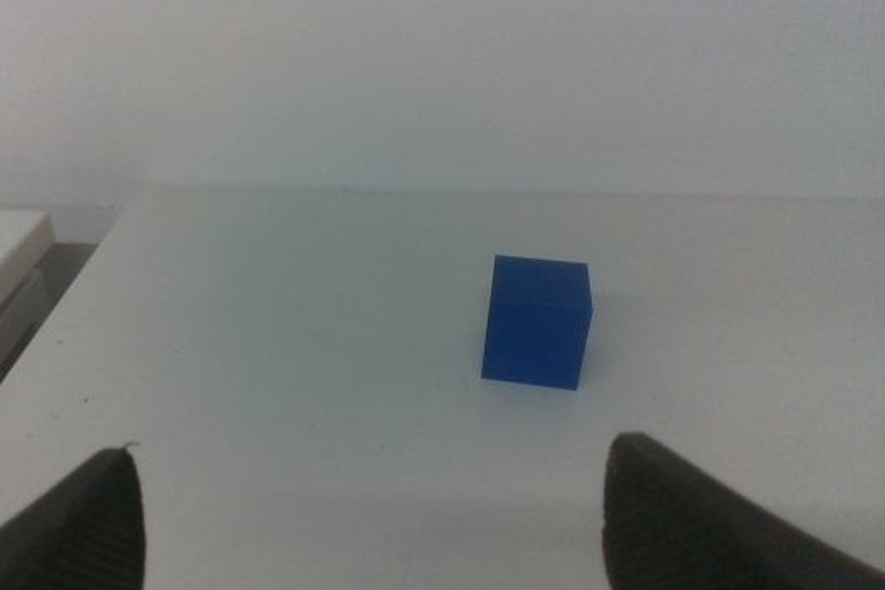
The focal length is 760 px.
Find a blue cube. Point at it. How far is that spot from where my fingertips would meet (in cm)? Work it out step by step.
Where the fingertips would meet: at (373, 499), depth ≈ 11.9 cm
Blue cube: at (540, 287), depth ≈ 39.2 cm
Forward = object depth − fingertip depth = 39.2 − 11.9 = 27.3 cm
Right of the fingertips ≈ 9.5 cm
Down from the fingertips ≈ -3.9 cm
Straight-line distance = √(forward² + right² + down²) = √(27.3² + 9.5² + (-3.9)²) = 29.2 cm
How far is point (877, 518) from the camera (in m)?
0.326
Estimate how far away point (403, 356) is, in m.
0.429
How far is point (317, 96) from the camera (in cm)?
58.7
